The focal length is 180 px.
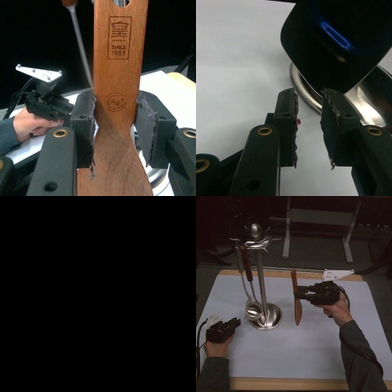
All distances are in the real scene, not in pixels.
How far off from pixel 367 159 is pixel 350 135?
0.053 ft

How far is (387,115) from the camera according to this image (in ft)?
0.604

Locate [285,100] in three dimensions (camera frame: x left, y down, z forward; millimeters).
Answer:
(4, 1, 90)

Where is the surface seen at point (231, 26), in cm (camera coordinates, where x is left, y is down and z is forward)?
(8.5, -9.8, 24.1)

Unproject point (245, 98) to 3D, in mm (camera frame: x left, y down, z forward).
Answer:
(43, 0, 158)

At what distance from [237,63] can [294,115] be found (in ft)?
0.441

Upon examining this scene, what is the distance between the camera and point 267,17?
28.9 cm

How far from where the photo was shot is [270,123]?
8.3 cm

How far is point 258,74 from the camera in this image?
185 mm

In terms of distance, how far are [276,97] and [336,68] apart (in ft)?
0.206

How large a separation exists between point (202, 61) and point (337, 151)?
162 millimetres

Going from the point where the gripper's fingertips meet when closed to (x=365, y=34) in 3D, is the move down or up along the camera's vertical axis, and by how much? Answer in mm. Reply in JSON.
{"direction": "up", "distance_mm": 50}

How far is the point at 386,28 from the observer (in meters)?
0.129

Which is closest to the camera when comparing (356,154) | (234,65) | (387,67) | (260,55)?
(356,154)

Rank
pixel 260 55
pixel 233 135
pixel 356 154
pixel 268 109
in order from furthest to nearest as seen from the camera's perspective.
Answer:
pixel 260 55
pixel 268 109
pixel 233 135
pixel 356 154

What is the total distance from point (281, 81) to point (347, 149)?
0.394ft

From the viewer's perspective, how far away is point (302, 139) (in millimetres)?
142

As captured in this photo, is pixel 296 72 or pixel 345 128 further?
pixel 296 72

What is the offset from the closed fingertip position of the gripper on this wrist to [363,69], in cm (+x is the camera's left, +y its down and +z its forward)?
(-4.6, -2.4, 2.7)

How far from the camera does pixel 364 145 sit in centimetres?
6.8

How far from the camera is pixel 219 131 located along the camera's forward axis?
0.130 meters

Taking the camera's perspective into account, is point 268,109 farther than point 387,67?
No

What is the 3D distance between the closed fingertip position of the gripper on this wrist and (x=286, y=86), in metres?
0.074

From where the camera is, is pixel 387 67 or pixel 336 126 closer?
pixel 336 126

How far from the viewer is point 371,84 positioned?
0.701ft

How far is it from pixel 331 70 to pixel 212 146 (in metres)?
0.106

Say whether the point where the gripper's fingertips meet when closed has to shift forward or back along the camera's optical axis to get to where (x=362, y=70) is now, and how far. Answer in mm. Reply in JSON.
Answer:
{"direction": "forward", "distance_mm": 28}
